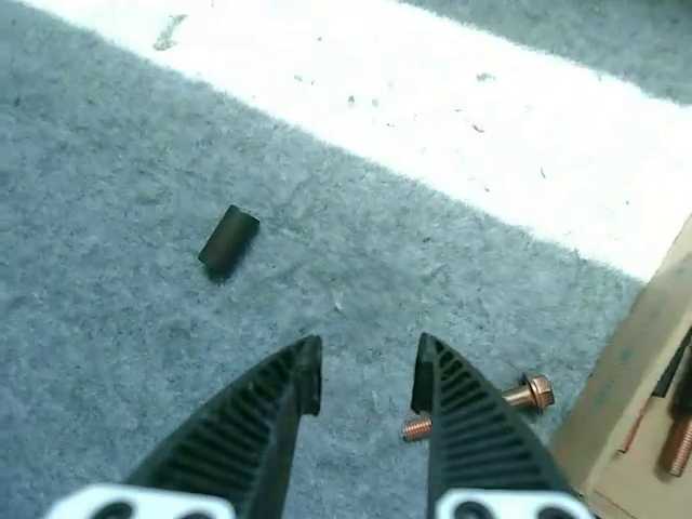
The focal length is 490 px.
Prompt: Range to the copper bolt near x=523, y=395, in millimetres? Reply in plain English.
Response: In this image, the depth of the copper bolt near x=523, y=395 is roughly 236 mm.

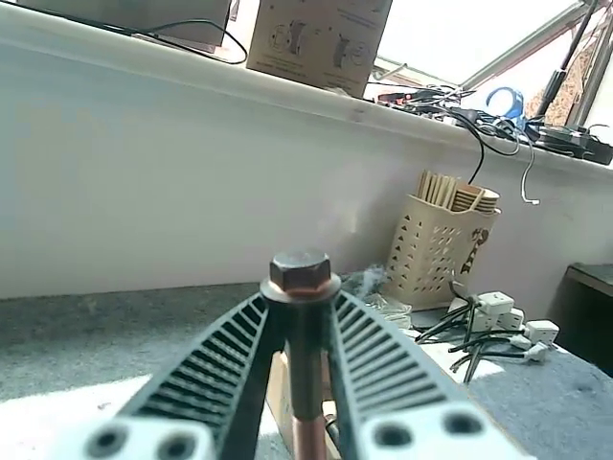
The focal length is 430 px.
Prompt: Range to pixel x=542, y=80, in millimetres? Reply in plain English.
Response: In this image, the depth of pixel x=542, y=80 is roughly 1401 mm.

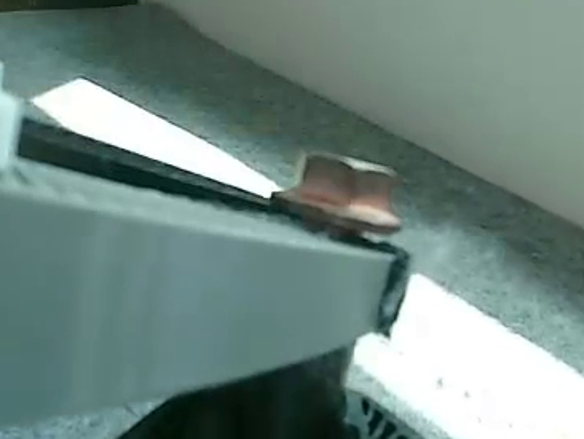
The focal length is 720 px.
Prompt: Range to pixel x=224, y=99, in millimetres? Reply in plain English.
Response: In this image, the depth of pixel x=224, y=99 is roughly 578 mm.

